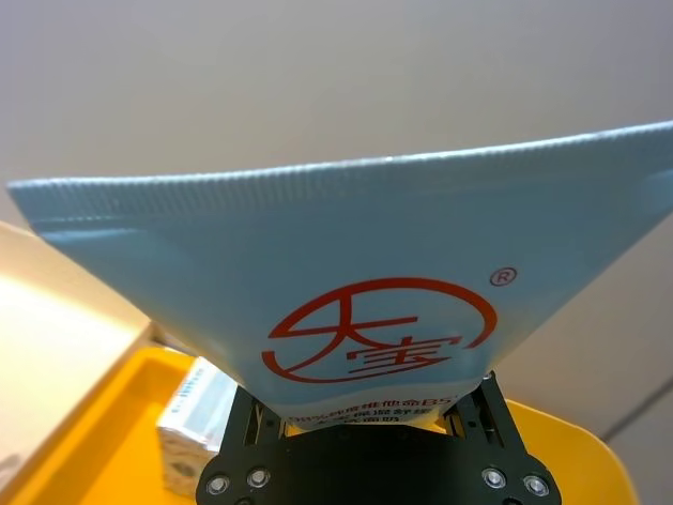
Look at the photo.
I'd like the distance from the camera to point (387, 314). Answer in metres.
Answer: 0.065 metres
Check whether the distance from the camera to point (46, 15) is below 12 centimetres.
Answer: No
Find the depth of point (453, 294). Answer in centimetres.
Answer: 6.1 centimetres
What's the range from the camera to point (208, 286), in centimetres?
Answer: 5.5 centimetres
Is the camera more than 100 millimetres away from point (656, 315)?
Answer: Yes
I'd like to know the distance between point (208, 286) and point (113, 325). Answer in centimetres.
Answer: 42.4 centimetres
